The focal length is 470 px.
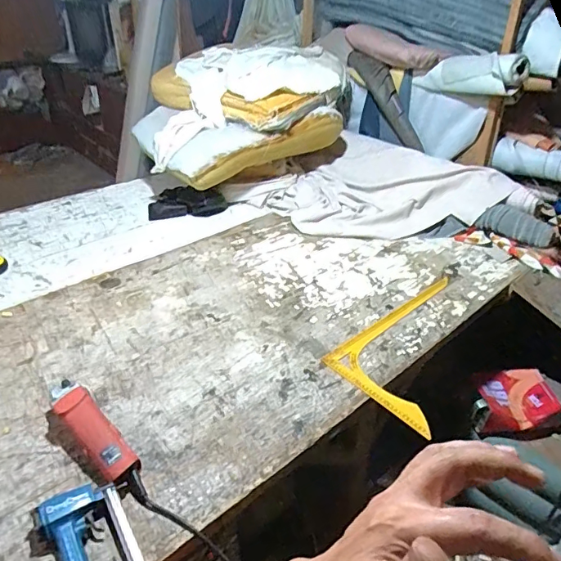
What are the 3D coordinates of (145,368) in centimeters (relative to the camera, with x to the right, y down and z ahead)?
(-30.7, 19.9, 106.0)

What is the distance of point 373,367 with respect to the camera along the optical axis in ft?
3.497

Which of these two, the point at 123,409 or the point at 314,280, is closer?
the point at 123,409

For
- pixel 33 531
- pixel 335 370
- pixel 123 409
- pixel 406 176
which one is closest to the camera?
pixel 33 531

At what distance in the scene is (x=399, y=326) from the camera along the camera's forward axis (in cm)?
119.0

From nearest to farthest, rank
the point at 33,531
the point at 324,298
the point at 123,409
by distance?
the point at 33,531 → the point at 123,409 → the point at 324,298

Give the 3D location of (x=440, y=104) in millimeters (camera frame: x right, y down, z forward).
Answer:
(574, -633, 1679)

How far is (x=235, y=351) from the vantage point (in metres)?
1.116

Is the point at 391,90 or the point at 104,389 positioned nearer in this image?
the point at 104,389

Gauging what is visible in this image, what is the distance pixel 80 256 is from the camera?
144.7 centimetres

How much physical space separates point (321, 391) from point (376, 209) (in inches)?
33.16

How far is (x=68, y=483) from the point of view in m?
0.807

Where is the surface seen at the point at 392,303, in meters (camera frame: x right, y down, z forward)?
(0.308, 0.064, 1.281)

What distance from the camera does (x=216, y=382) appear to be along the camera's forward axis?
1.032 meters

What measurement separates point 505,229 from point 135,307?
116.6cm

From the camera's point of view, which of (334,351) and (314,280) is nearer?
(334,351)

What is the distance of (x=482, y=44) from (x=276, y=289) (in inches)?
42.56

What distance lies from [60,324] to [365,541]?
43.72 inches

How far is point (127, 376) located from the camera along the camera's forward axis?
40.90 inches

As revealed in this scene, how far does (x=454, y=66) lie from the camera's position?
5.037ft

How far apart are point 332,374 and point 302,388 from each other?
8.0 centimetres

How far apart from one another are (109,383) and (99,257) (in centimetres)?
55.6

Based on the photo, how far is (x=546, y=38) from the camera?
1.433 metres
